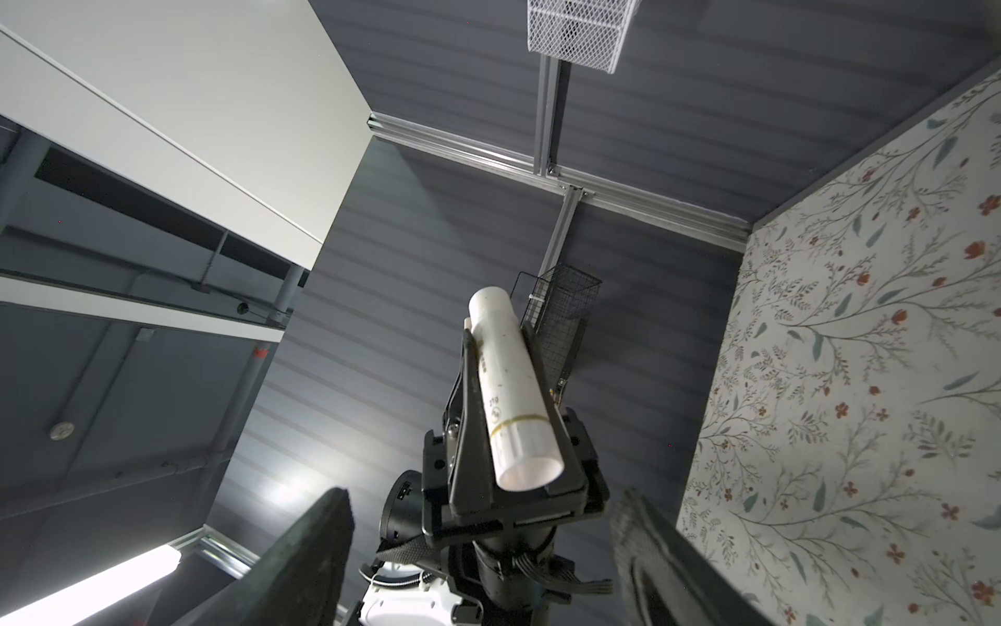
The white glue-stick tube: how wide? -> 23 millimetres
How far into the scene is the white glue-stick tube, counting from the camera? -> 123 millimetres
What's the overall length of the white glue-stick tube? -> 90 millimetres
